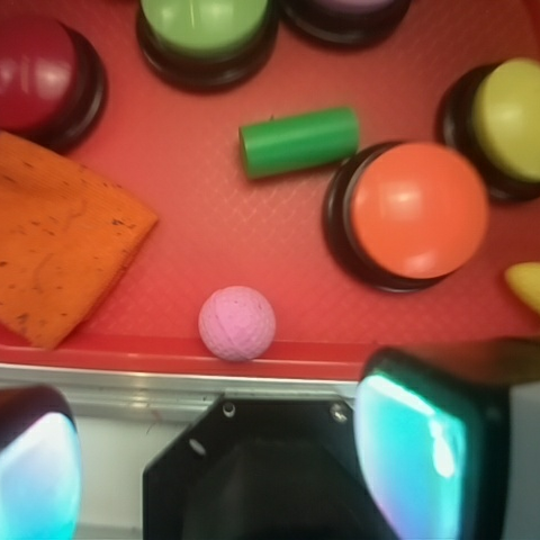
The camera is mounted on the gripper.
(1) How far should the jaws open to grab the ball (cm)?
Solution: About 3.9 cm
